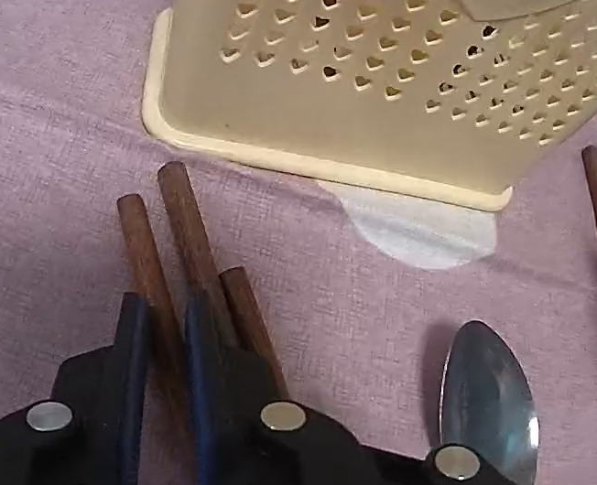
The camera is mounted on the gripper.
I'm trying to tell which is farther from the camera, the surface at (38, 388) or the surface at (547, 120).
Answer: surface at (547, 120)
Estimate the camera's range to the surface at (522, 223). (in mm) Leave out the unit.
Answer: 198
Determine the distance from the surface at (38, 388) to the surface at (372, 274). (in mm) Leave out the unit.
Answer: 95
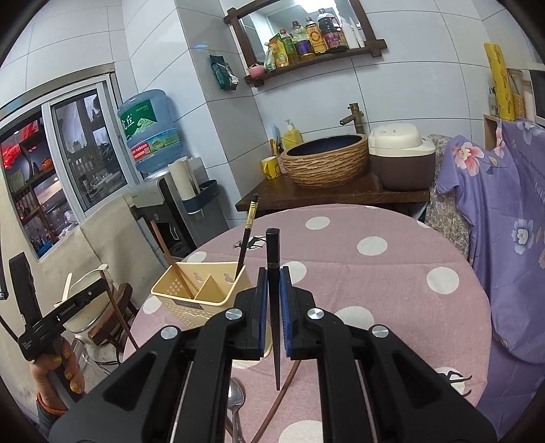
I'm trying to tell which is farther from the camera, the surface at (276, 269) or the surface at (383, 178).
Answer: surface at (383, 178)
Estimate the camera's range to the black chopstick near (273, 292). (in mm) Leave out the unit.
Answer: 118
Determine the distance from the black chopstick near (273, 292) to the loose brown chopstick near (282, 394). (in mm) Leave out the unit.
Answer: 222
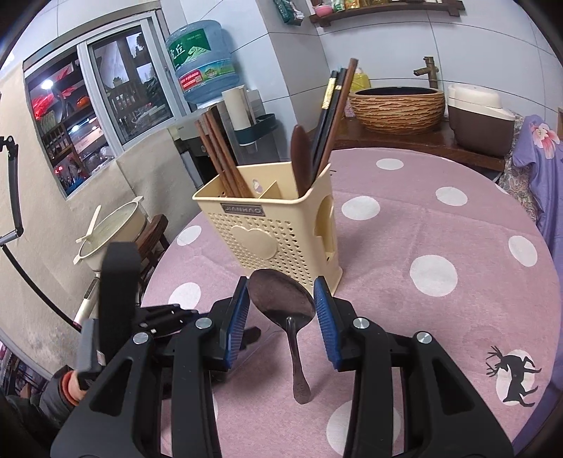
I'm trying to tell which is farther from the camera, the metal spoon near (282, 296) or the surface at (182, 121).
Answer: surface at (182, 121)
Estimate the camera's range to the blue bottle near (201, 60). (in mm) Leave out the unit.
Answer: 627
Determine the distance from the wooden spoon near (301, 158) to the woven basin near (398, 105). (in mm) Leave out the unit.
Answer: 604
